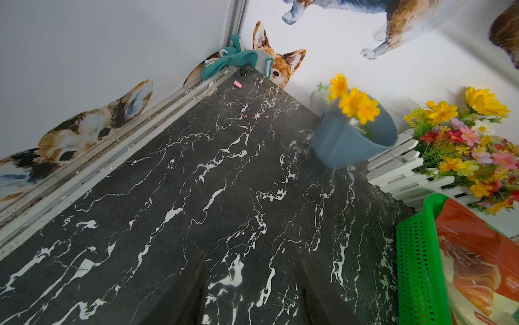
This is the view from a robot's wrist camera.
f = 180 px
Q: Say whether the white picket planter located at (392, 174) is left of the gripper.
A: no
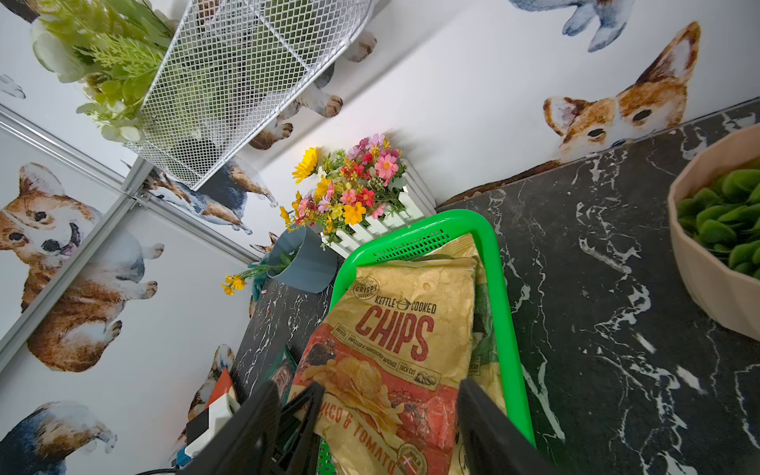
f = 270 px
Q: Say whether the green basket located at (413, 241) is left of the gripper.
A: no
